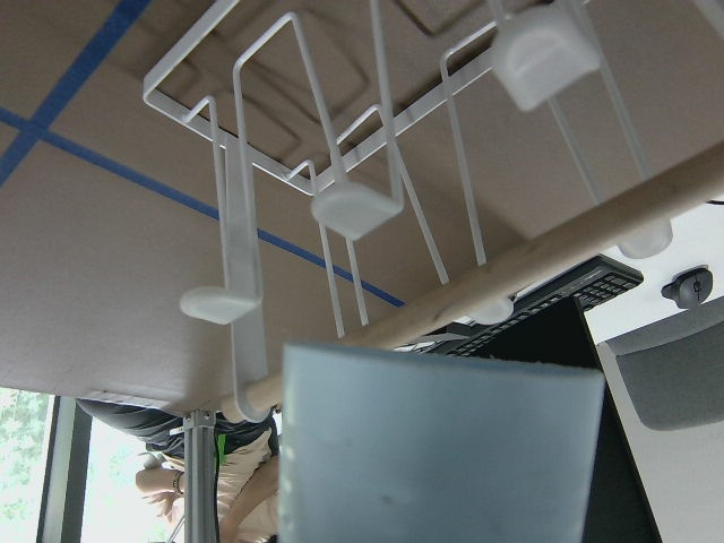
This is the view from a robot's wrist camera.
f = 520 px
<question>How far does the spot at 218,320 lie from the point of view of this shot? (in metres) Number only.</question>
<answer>0.197</answer>
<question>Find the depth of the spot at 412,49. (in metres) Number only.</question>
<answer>0.293</answer>
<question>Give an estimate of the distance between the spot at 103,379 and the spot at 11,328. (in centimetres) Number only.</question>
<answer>15.2</answer>
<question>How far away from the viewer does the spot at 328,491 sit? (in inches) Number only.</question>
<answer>3.8</answer>
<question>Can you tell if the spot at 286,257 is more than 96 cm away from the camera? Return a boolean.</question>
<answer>False</answer>
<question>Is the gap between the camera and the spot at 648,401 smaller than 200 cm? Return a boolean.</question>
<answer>True</answer>
